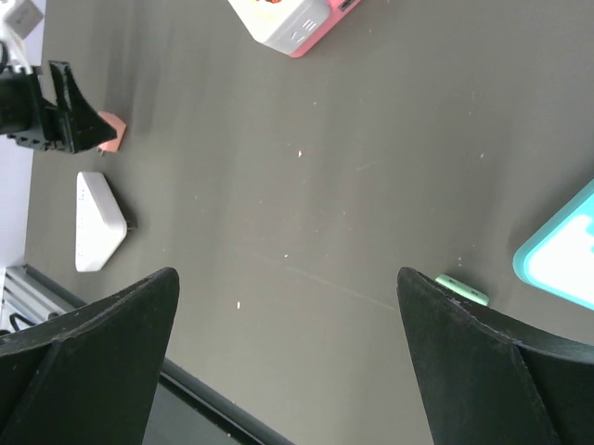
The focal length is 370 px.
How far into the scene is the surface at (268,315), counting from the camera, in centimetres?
That's 39.9 cm.

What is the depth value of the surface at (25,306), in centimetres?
70.6 cm or so.

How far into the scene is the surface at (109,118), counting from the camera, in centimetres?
51.5 cm from the camera.

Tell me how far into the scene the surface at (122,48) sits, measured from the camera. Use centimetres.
The camera is 52.4 cm from the surface at (122,48).

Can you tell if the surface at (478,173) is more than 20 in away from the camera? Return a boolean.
false

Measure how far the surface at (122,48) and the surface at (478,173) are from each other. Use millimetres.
It's about 512 mm.

